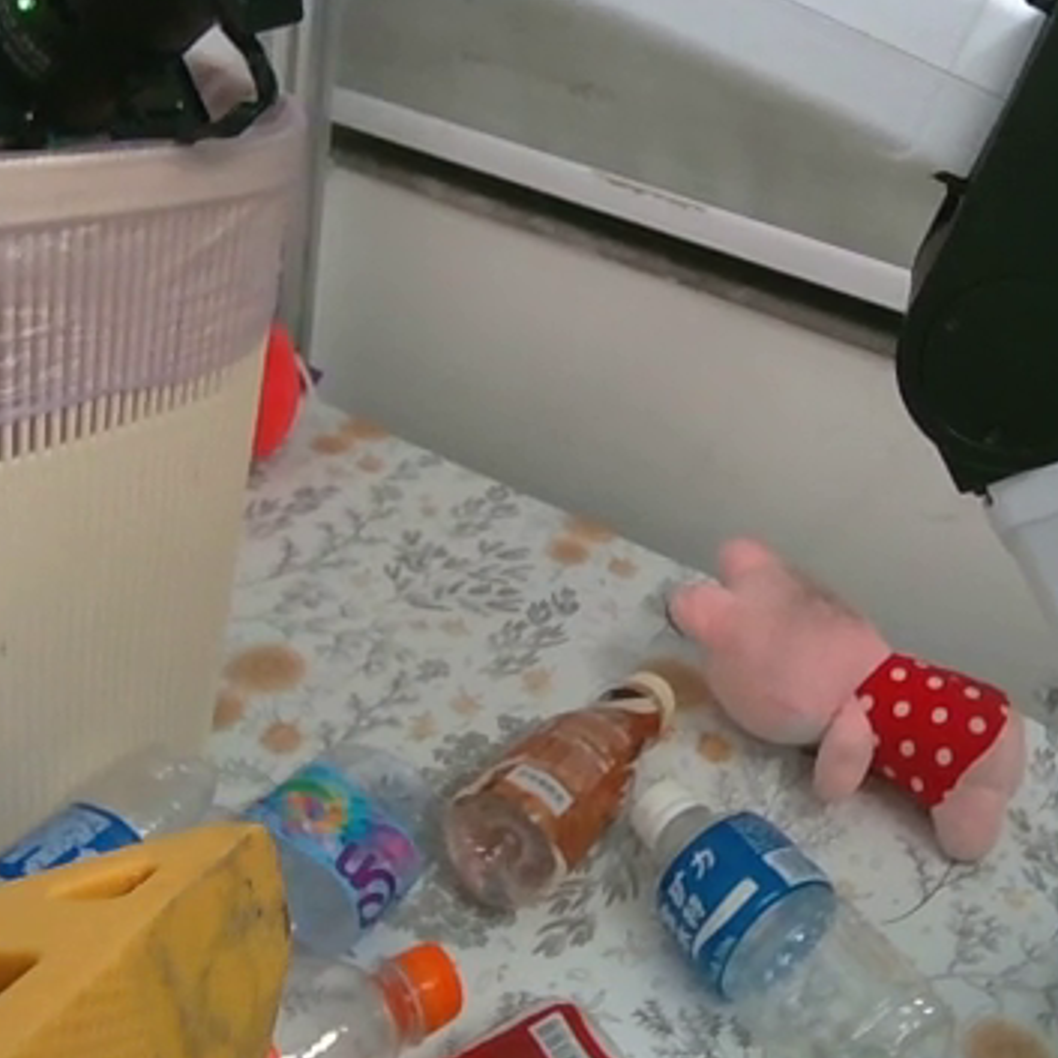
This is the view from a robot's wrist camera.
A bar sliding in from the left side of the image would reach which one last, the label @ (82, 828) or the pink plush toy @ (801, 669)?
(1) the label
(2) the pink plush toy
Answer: 2
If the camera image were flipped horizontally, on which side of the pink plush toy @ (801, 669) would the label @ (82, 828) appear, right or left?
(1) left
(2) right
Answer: 2
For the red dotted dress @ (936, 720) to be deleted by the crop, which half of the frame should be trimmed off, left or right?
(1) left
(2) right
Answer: 2
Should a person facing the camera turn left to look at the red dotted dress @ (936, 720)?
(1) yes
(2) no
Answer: 1
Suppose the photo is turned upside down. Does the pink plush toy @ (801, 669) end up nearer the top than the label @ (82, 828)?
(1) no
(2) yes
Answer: 1
